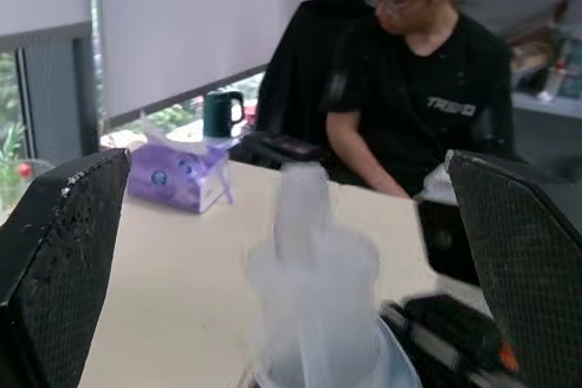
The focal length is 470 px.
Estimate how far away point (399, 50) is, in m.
1.072
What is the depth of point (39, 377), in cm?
6.3
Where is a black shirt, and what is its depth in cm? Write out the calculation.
Position in the image: (426, 105)
Edges: (324, 107), (510, 102)
Span in the image = sqrt((510 - 324)^2 + (107 - 102)^2) = 186 px
True span ≈ 41.2 cm
Depth = focal length * true span / span in the image = 470 * 41.2 / 186 = 104.1 cm
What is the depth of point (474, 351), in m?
0.166
